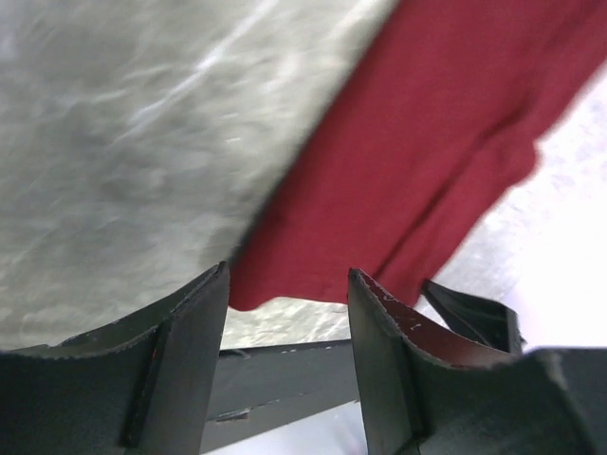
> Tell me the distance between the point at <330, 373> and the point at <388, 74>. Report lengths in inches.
12.1
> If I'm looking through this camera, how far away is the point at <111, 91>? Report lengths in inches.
4.6
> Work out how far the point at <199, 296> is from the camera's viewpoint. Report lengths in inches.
4.3
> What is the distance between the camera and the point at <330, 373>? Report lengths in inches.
15.3
